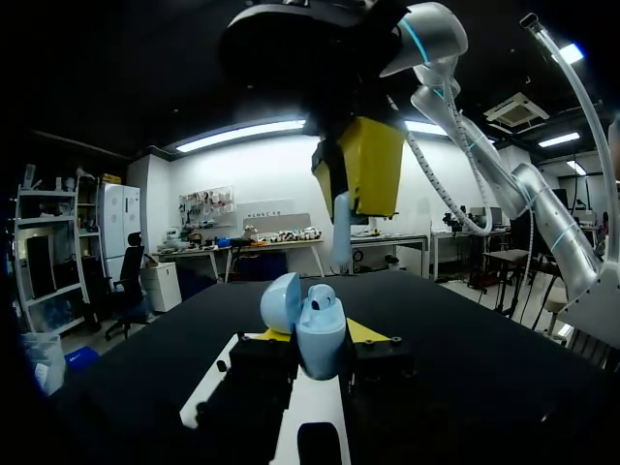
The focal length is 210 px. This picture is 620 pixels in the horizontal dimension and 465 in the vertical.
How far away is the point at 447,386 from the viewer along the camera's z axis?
0.148 m

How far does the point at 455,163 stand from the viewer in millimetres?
3013

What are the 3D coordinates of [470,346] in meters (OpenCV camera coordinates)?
(0.202, 0.142, 0.202)

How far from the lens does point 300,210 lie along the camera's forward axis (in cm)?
303.8

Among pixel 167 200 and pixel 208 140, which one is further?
pixel 167 200

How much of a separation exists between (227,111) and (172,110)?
1133 mm

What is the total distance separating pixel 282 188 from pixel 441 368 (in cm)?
312.5

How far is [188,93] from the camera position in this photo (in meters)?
2.033

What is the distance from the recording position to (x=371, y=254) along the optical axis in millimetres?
3064

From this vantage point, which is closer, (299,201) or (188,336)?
(188,336)

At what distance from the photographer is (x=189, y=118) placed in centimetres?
239.8

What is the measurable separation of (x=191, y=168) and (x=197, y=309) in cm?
369.9

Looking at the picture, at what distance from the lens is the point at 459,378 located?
15.2 cm

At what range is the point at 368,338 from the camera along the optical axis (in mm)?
80

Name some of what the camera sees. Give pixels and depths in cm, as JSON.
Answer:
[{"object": "earbud", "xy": [341, 232], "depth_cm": 9.0}, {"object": "case", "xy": [319, 334], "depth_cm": 7.7}]

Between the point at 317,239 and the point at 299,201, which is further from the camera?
the point at 299,201

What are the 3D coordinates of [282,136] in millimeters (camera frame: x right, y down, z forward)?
(-696, -1797, 3027)
